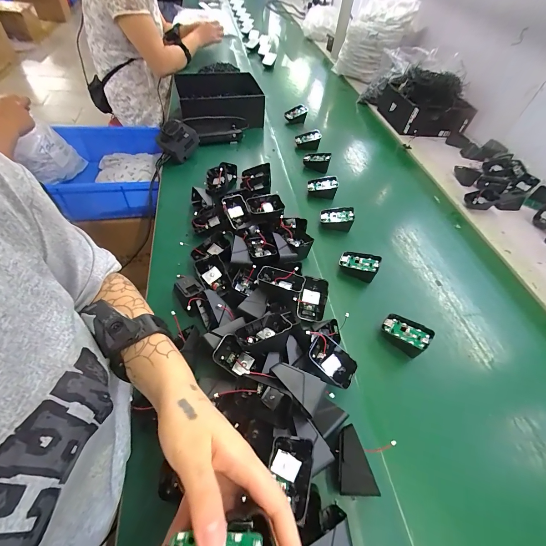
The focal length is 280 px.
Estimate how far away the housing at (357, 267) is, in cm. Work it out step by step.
Opposite edges: (339, 260), (378, 271)
True size: about 7.5 cm
Size in the image = sqrt((378 - 339)^2 + (271 - 260)^2) = 41 px
Depth = focal length * true size / size in the image = 280 * 7.5 / 41 = 51.2 cm
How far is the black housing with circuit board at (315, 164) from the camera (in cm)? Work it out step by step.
Opposite edges: (302, 162), (329, 162)
True size: about 7.0 cm
Size in the image = 329 - 302 = 27 px
Depth = focal length * true size / size in the image = 280 * 7.0 / 27 = 72.6 cm
